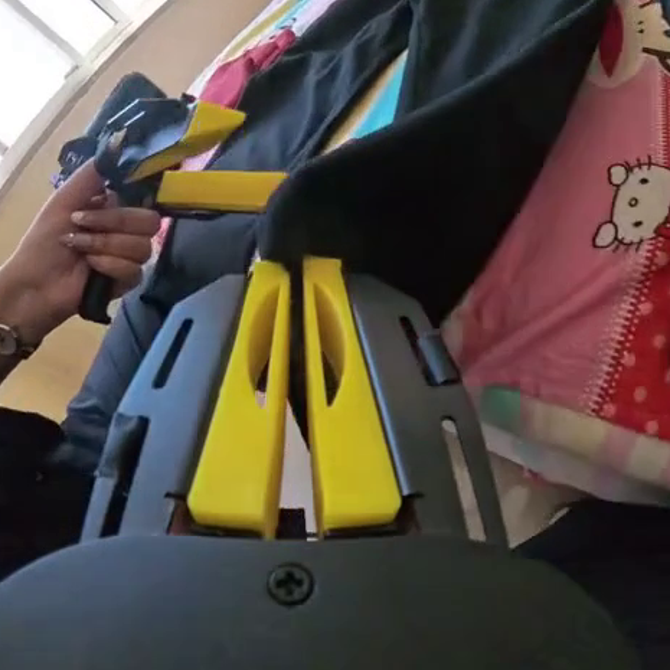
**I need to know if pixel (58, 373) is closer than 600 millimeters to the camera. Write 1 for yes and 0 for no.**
0

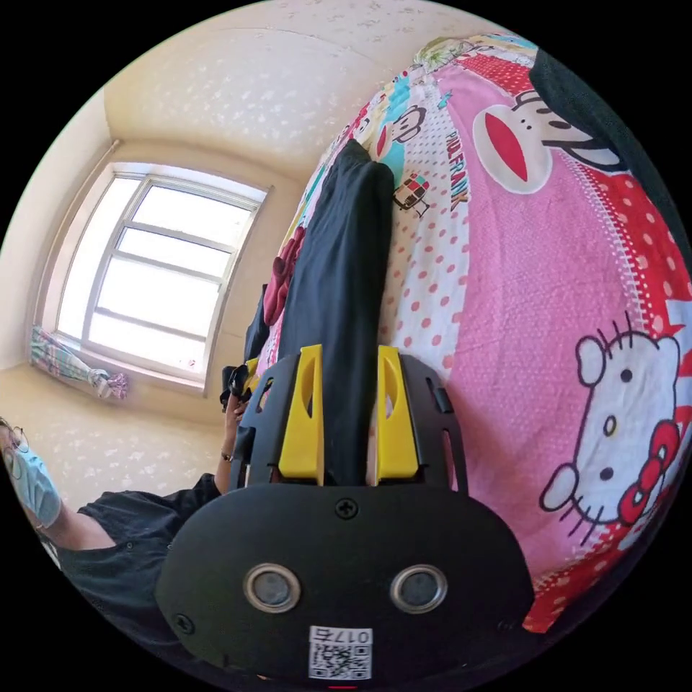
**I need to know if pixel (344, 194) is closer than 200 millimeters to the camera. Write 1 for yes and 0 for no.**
0

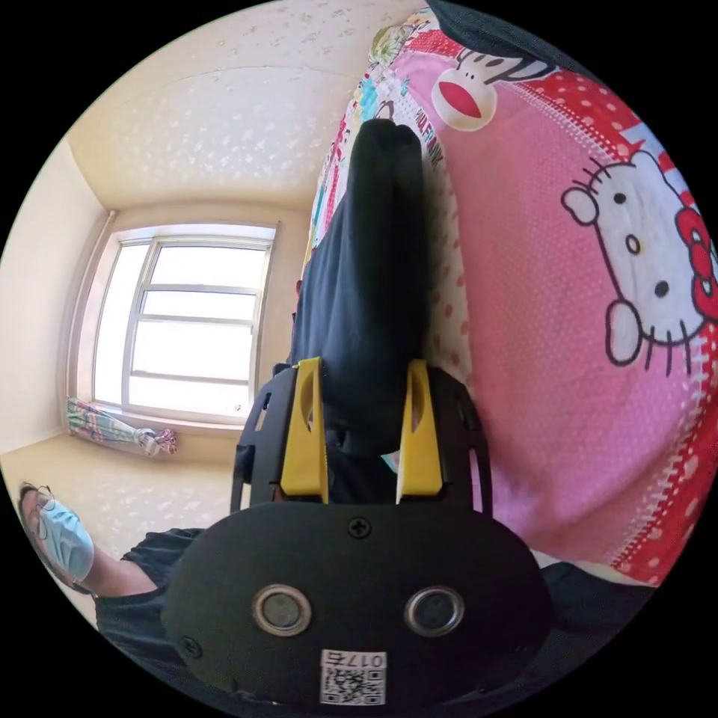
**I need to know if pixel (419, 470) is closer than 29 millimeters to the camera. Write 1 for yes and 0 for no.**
0

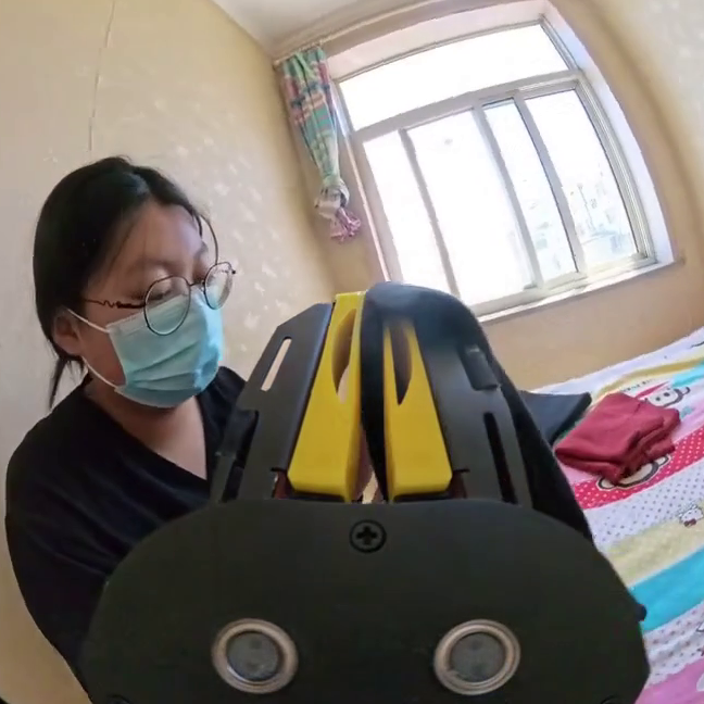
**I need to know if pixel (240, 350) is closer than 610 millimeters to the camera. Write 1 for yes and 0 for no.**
0

